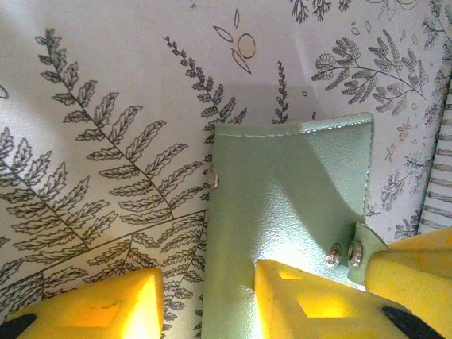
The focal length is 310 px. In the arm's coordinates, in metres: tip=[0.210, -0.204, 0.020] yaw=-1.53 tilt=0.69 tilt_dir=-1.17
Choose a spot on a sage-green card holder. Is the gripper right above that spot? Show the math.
Sage-green card holder: pixel (288, 198)
Spot straight below the gripper: (202, 273)
Error right in the picture ≈ 0.026 m
Error up in the picture ≈ 0.021 m
Picture right, in the arm's axes = (cos(yaw), sin(yaw)) = (cos(-1.53), sin(-1.53)) = (0.041, -0.999)
Picture up, in the arm's axes = (-sin(yaw), cos(yaw)) = (0.999, 0.041)
Move = error right × picture right + error up × picture up = 0.026 × (0.041, -0.999) + 0.021 × (0.999, 0.041) = (0.022, -0.025) m
Goal = tip + move = (0.210, -0.204) + (0.022, -0.025) = (0.232, -0.229) m
Distance to move = √(0.022² + (-0.025)²) = 0.033 m
Lined up (within 0.02 m)? 0.033 ≥ 0.02, so no
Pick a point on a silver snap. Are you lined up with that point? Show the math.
Silver snap: pixel (212, 175)
Spot straight below the gripper: (202, 273)
Error right in the picture ≈ 0.004 m
Error up in the picture ≈ 0.031 m
Picture right, in the arm's axes = (cos(yaw), sin(yaw)) = (cos(-1.53), sin(-1.53)) = (0.041, -0.999)
Picture up, in the arm's axes = (-sin(yaw), cos(yaw)) = (0.999, 0.041)
Move = error right × picture right + error up × picture up = 0.004 × (0.041, -0.999) + 0.031 × (0.999, 0.041) = (0.031, -0.003) m
Goal = tip + move = (0.210, -0.204) + (0.031, -0.003) = (0.241, -0.207) m
Distance to move = √(0.031² + (-0.003)²) = 0.031 m
Lined up (within 0.02 m)? 0.031 ≥ 0.02, so no
